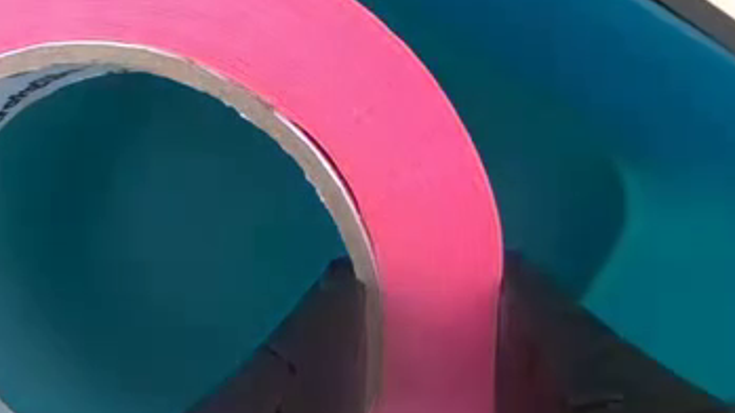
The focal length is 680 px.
At what distance from the camera does the spot at pixel (512, 289) appear (inches)? Leave out the unit.
3.6
What's the camera depth reading for the spot at pixel (721, 106) (inches)? Leave out the unit.
4.5
Depth reading at the spot at pixel (386, 226) (inches)? Leave out the unit.
3.8
what's the real distance the spot at pixel (411, 319) to the spot at pixel (386, 226)
Measure in inches. Leave out the unit.
0.5
